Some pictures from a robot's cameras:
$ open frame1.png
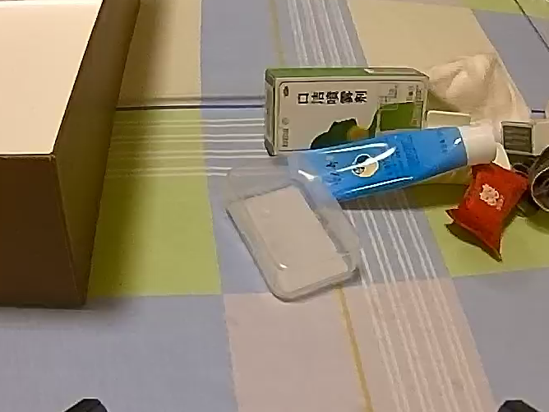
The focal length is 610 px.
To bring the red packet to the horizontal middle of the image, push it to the left.
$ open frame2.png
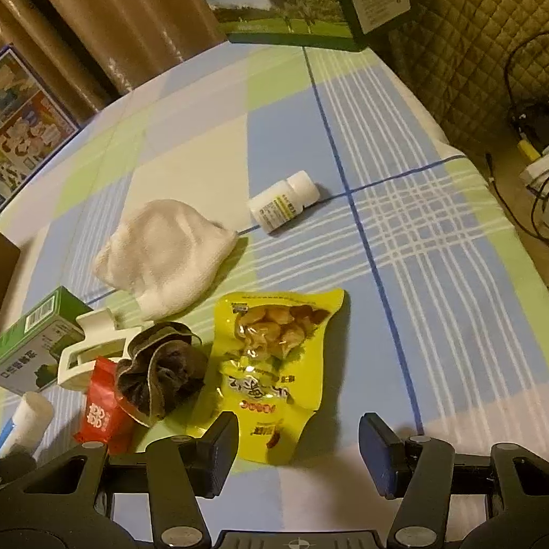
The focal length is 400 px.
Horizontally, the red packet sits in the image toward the left.
